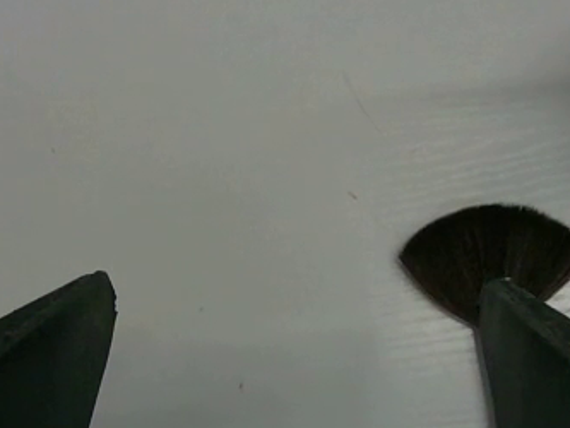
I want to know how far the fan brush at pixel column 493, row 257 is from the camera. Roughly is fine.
approx. 27 cm

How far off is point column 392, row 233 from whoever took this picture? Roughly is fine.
approx. 29 cm

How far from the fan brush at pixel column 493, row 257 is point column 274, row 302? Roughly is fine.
approx. 9 cm

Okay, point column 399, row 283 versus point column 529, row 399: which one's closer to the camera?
point column 529, row 399

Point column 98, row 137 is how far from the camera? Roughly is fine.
approx. 30 cm

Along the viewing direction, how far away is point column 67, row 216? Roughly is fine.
approx. 30 cm

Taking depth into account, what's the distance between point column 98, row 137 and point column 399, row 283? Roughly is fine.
approx. 15 cm

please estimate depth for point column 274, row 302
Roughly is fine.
approx. 28 cm

